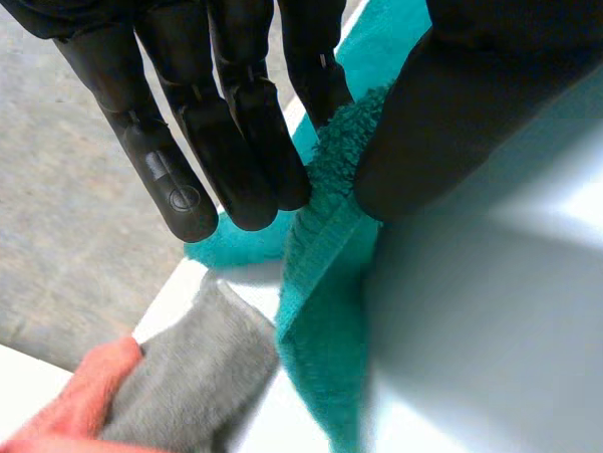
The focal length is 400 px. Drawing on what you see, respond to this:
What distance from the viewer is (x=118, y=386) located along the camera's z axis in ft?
0.814

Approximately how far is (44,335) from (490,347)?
2.039ft

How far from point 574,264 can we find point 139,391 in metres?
0.222

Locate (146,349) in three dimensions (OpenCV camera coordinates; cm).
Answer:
(-12.1, 9.6, 30.4)

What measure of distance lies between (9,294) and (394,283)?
57.2cm

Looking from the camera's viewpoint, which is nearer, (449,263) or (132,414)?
(449,263)

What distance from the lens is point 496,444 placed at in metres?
0.111

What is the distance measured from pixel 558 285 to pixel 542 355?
23mm

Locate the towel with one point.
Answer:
[326, 320]

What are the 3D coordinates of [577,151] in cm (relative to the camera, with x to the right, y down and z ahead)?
(10.4, -2.8, 14.9)

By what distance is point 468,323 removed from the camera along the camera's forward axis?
141mm

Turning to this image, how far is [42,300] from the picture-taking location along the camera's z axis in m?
0.548

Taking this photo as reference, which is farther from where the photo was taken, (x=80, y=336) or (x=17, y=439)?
(x=80, y=336)

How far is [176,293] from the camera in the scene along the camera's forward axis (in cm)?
51.1

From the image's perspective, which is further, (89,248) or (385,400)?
(89,248)

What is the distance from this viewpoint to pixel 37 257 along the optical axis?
0.537 meters

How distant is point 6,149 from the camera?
50.1cm

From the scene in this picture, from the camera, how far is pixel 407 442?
131 mm
